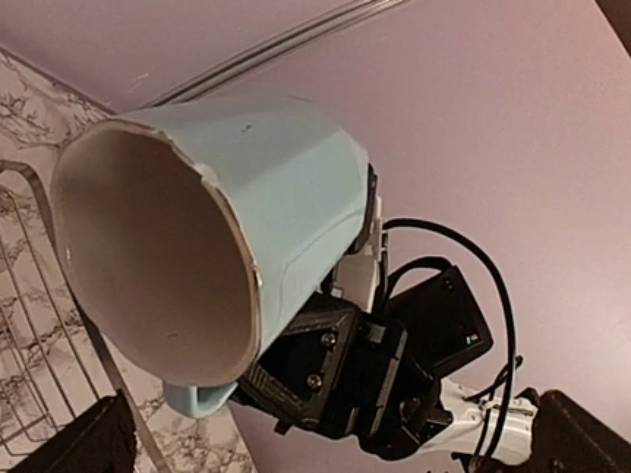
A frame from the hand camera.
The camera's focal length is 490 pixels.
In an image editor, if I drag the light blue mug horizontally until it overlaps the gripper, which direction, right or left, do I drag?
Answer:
Right.
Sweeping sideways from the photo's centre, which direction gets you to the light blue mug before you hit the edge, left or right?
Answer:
Left.
